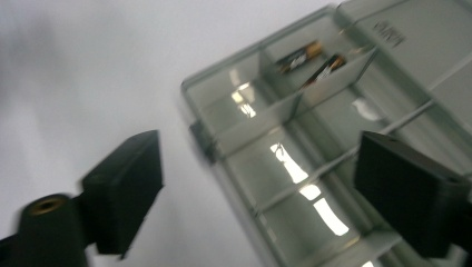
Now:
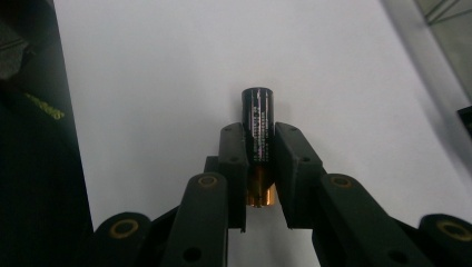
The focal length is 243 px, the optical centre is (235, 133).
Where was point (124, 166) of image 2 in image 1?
out of view
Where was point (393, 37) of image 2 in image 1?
[237, 225]
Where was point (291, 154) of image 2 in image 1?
on the gripper
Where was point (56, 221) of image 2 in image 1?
out of view
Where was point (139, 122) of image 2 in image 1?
out of view
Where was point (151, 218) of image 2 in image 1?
out of view
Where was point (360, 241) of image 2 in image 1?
on the gripper
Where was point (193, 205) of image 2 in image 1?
on the gripper
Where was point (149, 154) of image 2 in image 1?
out of view
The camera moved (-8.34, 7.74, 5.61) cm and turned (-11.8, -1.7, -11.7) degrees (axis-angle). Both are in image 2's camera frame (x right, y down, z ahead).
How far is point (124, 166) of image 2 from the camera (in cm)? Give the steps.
Match in image 1: out of view, so can't triangulate
Depth by eye ≈ 12.1 cm
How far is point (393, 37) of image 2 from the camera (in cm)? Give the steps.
Match in image 1: (237, 225)
Lens distortion: small
With the camera's turn undone = (237, 225) rotated by (11.8, 1.7, 11.7) degrees = (231, 171)
Shift in x = 231 - 393 = -162 px
Pixels from centre = 231 - 235 = -4 px
Depth = (focal length * move right - pixels from centre * move ahead) / shift = (243 * (-8.34) - (-4) * 5.61) / (-162) = (-2026.62 - (-22.44)) / (-162) = -2004.18 / (-162) = 12.4 cm
